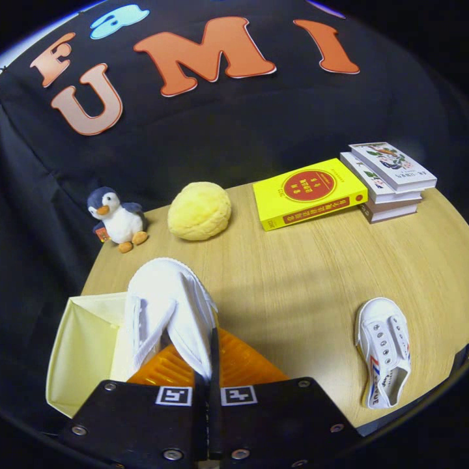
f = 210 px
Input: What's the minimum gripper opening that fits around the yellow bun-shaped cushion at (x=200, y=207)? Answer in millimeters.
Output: 148 mm
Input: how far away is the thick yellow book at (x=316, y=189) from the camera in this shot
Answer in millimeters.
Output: 428 mm
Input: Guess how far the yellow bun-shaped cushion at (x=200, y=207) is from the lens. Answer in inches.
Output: 18.5 in
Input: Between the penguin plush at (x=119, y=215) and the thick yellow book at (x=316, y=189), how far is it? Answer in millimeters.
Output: 523 mm
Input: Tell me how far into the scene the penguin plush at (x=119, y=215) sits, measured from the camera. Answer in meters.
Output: 0.574 m
